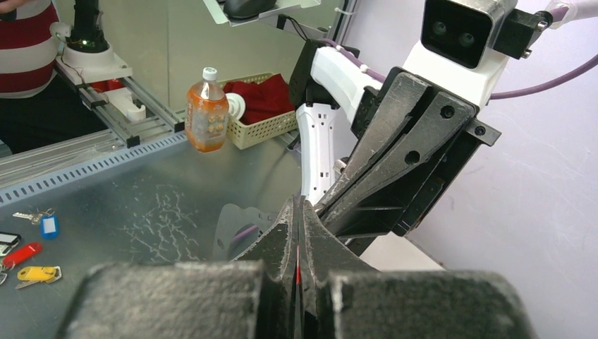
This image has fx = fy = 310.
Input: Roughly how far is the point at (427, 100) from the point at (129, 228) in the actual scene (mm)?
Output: 565 mm
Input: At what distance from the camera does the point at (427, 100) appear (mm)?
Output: 186 mm
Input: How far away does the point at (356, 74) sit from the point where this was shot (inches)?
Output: 15.9 in
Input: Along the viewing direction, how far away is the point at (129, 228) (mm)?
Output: 559 mm
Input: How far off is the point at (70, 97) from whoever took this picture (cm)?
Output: 77.9 cm
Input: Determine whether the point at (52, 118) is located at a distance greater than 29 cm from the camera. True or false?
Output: true
